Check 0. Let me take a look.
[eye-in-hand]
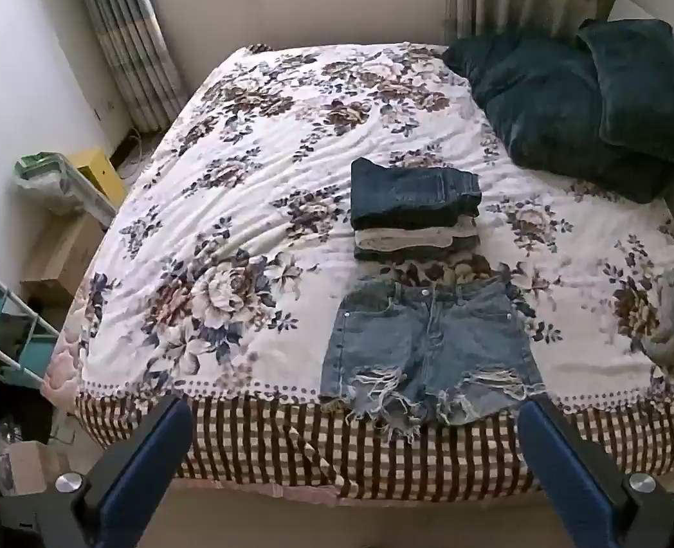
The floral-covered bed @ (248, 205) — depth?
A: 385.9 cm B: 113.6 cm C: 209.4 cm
B
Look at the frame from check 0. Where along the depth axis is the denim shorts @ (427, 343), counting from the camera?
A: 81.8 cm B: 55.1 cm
A
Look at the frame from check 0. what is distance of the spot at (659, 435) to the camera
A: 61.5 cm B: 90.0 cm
A
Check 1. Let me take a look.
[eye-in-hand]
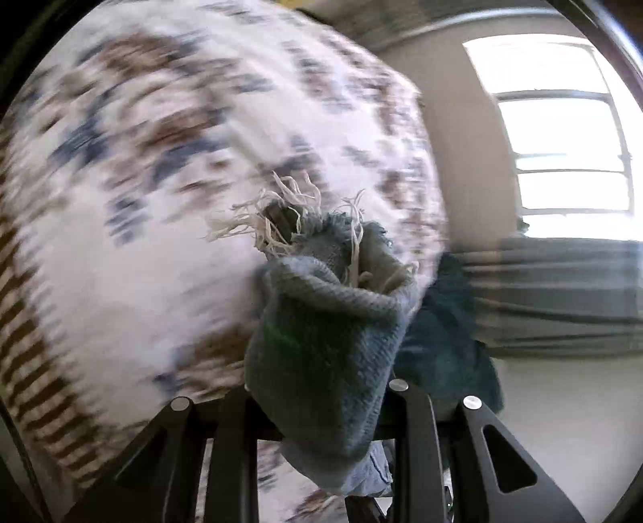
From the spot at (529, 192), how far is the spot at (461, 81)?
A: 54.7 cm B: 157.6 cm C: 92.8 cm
C
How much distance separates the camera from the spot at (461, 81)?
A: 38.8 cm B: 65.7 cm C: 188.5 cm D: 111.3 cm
D
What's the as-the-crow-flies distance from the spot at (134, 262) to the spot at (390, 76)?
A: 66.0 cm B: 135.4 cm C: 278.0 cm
B
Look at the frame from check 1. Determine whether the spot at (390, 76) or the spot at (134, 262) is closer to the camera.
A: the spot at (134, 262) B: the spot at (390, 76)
A
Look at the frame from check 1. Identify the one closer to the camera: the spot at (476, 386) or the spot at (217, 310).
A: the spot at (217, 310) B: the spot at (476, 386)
A
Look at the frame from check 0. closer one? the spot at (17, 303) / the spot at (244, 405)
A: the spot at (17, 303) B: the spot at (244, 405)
B
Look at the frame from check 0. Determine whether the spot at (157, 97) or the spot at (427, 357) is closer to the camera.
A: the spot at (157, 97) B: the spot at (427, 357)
B
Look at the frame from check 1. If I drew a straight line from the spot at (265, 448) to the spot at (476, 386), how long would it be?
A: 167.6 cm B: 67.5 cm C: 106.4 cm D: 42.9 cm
C
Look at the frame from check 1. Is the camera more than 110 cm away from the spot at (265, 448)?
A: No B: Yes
A
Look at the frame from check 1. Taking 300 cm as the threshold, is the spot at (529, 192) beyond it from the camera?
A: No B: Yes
A
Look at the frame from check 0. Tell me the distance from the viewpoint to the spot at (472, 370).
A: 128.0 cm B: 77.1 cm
B
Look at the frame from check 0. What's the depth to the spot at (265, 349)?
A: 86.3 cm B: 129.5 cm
A
